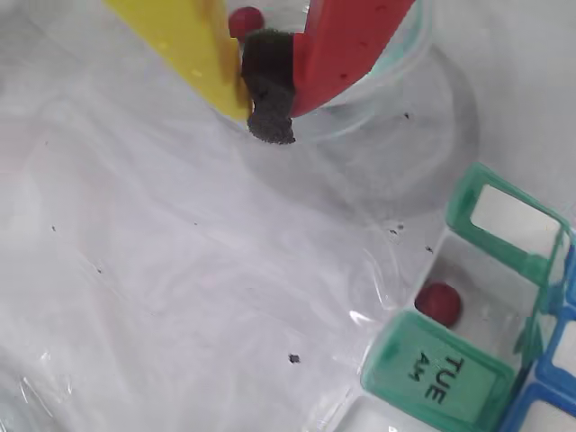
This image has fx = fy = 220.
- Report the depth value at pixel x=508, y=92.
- About 5.5 inches.
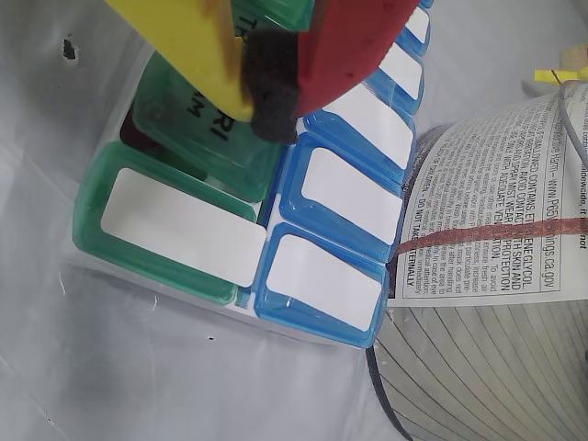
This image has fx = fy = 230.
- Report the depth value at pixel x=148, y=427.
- About 5.6 inches.
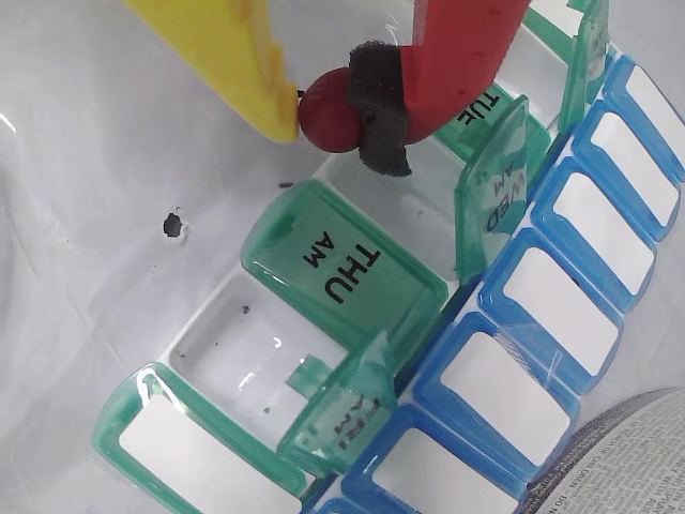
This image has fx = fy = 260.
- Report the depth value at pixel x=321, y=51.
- About 7.8 inches.
